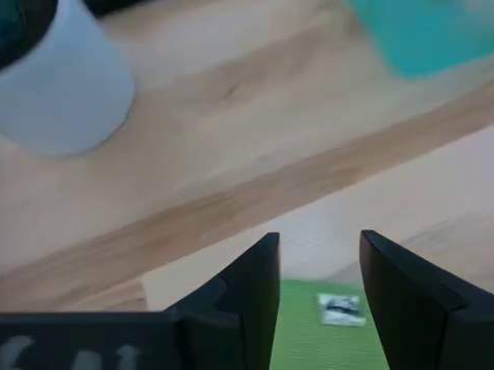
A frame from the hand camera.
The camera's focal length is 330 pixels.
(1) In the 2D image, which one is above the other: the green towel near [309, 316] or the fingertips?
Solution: the fingertips
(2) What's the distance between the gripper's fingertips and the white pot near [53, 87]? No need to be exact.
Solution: 17 centimetres
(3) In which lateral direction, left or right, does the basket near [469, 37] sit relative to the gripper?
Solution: right
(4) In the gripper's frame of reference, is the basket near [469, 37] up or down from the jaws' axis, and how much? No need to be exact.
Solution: 8 centimetres up
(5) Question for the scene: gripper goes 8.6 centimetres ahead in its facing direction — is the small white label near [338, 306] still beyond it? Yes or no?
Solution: no
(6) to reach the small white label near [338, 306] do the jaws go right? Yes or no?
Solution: yes
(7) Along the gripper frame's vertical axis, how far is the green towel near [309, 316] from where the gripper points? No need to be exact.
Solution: 7 centimetres down
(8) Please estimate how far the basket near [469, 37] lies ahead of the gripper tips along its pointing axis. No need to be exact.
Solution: 15 centimetres
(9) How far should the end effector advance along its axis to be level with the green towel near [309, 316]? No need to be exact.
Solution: 4 centimetres
